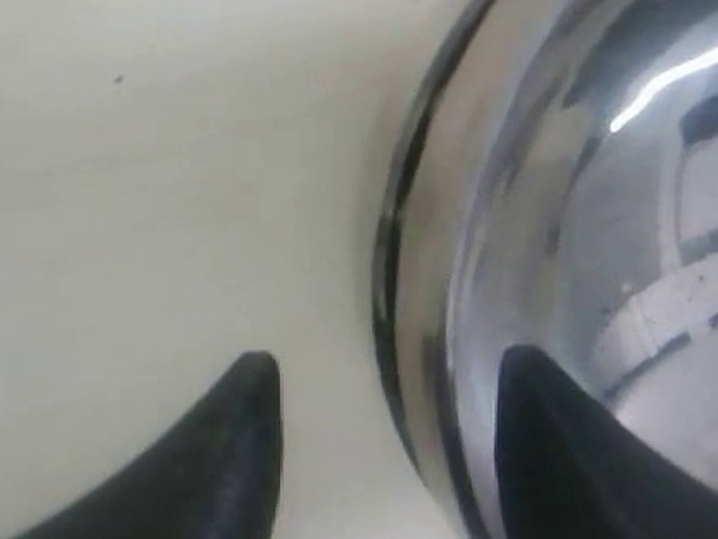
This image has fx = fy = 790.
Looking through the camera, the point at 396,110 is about 7.2 inches away.
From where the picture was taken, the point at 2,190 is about 6.7 inches away.
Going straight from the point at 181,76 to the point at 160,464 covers 4.1 inches.
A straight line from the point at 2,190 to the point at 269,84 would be 2.4 inches long.
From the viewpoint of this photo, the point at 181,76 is 6.8 inches away.
